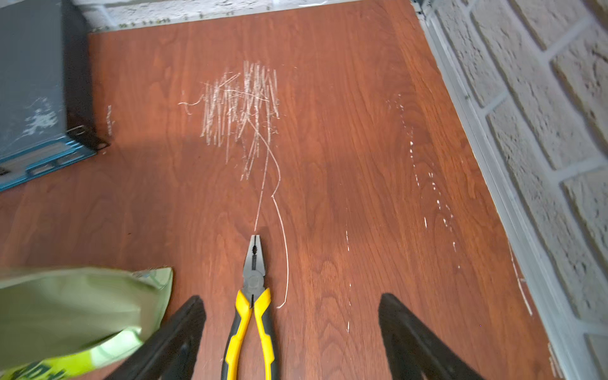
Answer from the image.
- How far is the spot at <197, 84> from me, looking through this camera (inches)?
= 13.1
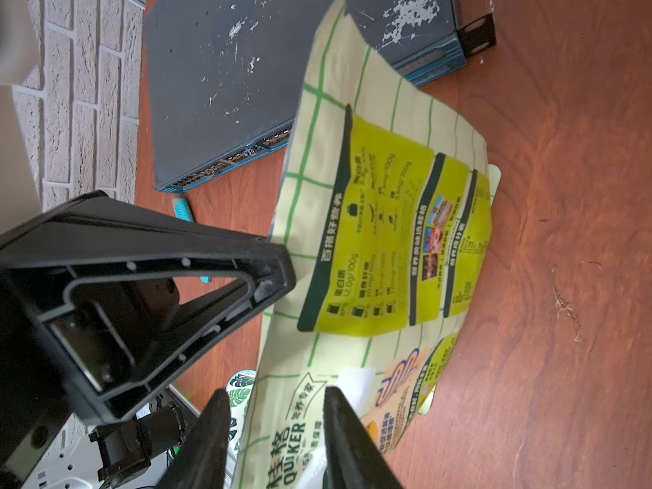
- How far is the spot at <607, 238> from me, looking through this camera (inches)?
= 8.7
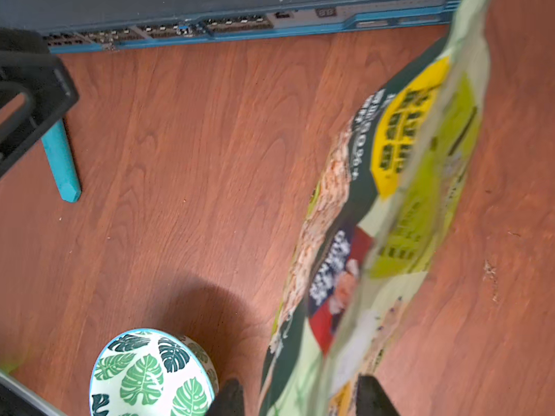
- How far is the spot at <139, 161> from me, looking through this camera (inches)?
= 14.5
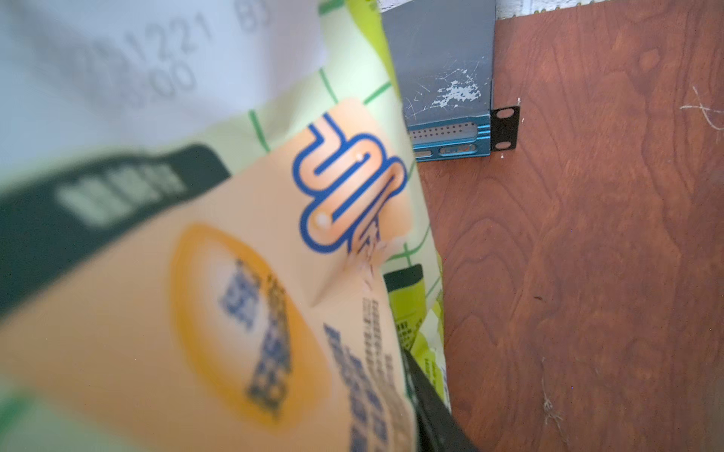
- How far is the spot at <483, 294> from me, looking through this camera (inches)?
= 6.9
